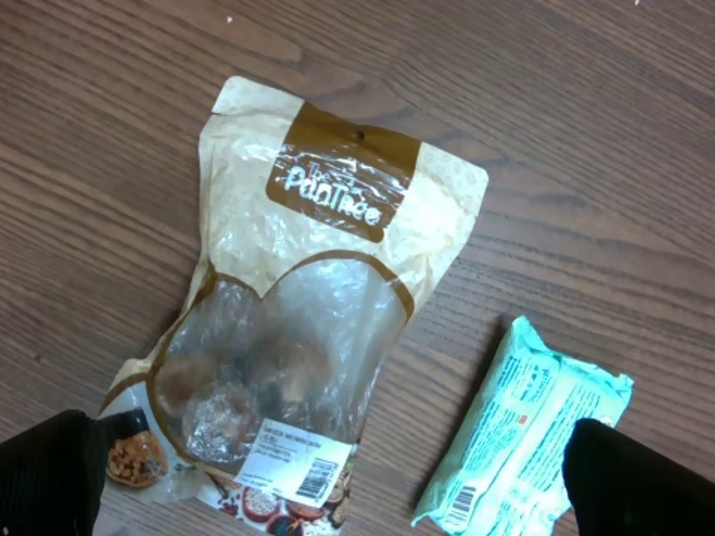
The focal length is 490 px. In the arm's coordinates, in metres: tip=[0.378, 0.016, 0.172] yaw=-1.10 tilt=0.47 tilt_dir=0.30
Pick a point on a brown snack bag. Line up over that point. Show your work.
Brown snack bag: pixel (298, 298)
Where the gripper would land: (303, 338)
Gap right in the image ≈ -0.002 m
Gap up in the image ≈ 0.020 m
Image right, in the arm's axes = (cos(yaw), sin(yaw)) = (cos(-1.10), sin(-1.10)) = (0.454, -0.891)
Image up, in the arm's axes = (-sin(yaw), cos(yaw)) = (0.891, 0.454)
Move = gap right × image right + gap up × image up = -0.002 × (0.454, -0.891) + 0.020 × (0.891, 0.454) = (0.017, 0.011) m
Target = tip + move = (0.378, 0.016) + (0.017, 0.011) = (0.395, 0.027) m
Length of the move = √(0.017² + 0.011²) = 0.02025 m
Lined up to begin with (within 0.02 m)? 0.02025 ≥ 0.02, so no
